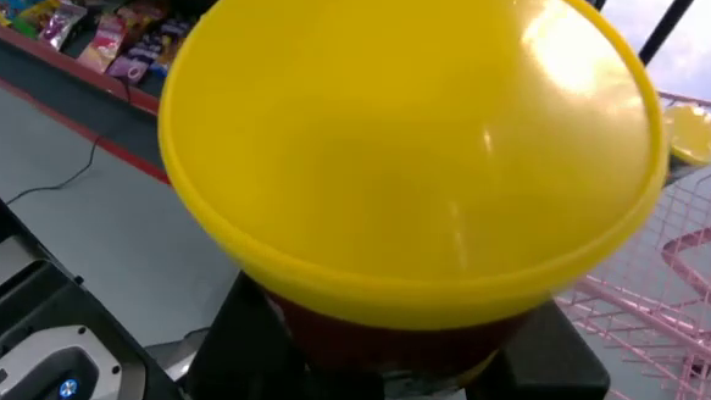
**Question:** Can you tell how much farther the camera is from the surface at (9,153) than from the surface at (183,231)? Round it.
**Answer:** 0.2 m.

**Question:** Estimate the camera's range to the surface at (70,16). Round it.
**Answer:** 1.0 m.

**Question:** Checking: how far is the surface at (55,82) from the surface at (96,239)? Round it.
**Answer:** 0.7 m.

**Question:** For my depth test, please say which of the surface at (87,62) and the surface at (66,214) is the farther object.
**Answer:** The surface at (66,214).

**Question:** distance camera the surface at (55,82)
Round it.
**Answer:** 1.5 m.

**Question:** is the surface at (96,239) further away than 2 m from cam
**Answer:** No.

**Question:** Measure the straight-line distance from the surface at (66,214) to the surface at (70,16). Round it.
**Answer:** 0.7 m.

